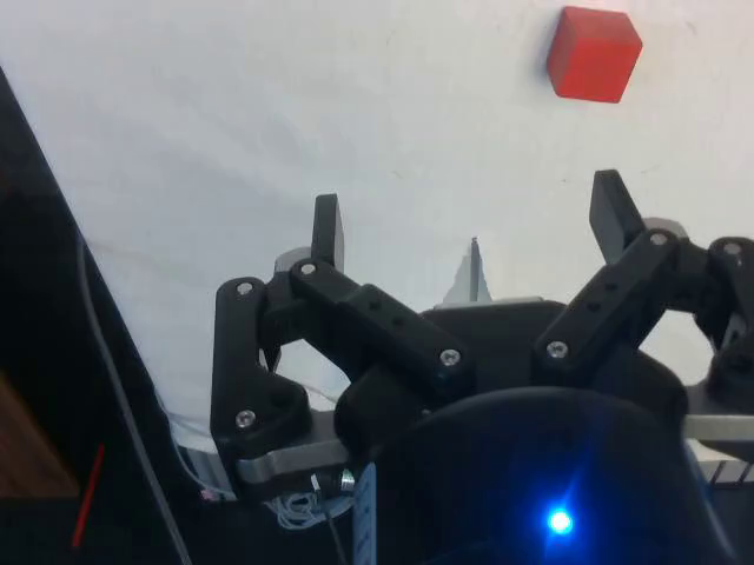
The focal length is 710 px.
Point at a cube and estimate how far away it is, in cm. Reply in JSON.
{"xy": [592, 53], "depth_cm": 50.7}
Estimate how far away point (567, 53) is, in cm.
51.7
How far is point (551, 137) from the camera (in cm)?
61.8
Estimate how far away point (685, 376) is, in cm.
86.2
